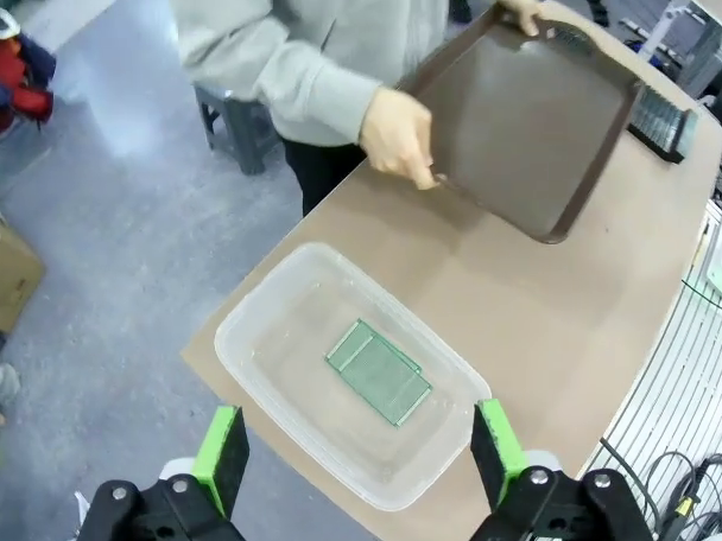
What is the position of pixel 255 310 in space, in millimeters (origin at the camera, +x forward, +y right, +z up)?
(568, -143, -54)

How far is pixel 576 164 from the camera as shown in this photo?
1.664 feet

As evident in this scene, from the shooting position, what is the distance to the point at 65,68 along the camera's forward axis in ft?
6.680

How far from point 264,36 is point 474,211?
0.423 metres

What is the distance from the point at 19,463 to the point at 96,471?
1.499ft

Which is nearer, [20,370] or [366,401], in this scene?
[366,401]

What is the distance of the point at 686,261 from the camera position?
2.156 ft

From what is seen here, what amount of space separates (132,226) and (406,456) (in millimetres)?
1586

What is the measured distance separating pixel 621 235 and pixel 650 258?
0.072 metres

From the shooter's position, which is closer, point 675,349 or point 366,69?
point 366,69

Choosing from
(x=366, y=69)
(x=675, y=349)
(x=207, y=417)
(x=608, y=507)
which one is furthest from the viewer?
(x=207, y=417)

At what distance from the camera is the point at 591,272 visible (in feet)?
2.133

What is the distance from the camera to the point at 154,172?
174.6 centimetres

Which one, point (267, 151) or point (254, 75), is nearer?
point (254, 75)

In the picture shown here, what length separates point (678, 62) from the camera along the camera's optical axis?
79.01 inches

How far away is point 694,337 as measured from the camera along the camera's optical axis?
2.438 ft

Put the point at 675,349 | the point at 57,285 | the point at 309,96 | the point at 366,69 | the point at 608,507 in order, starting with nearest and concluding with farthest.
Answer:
1. the point at 608,507
2. the point at 309,96
3. the point at 366,69
4. the point at 675,349
5. the point at 57,285

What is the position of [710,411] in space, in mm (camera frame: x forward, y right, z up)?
(687, 783, -310)

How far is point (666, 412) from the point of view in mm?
693

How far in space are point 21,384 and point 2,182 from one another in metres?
1.191

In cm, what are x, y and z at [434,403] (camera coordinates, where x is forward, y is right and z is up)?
(58.7, 10.5, -19.1)

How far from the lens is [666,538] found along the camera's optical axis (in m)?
0.561

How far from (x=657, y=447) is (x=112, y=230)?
203.0 cm
